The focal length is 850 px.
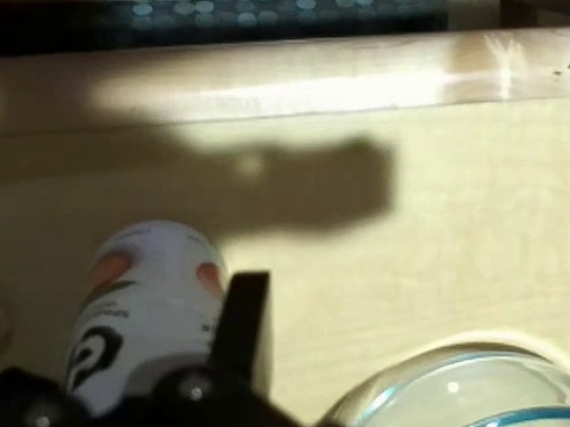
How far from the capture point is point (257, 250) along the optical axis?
0.36 m

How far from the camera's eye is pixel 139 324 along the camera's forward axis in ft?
0.87

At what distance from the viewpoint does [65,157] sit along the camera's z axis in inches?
13.29

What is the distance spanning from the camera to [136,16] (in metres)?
0.65

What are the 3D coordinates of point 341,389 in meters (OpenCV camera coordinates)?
(0.026, 0.080, 0.388)

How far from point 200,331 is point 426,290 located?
5.55 inches

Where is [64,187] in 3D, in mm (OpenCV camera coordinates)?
(-86, -10, 341)

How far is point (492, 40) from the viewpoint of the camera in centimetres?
34.9

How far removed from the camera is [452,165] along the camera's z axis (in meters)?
0.36

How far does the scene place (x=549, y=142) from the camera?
0.36 m

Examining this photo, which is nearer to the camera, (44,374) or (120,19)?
(44,374)

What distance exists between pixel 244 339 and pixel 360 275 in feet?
0.80

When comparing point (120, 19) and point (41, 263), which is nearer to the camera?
point (41, 263)

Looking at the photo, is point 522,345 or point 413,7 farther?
point 413,7

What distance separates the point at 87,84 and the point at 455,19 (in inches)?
16.46

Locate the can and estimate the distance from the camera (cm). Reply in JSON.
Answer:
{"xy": [153, 298], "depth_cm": 27.9}

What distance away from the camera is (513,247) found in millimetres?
376

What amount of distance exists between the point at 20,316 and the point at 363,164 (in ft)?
0.51
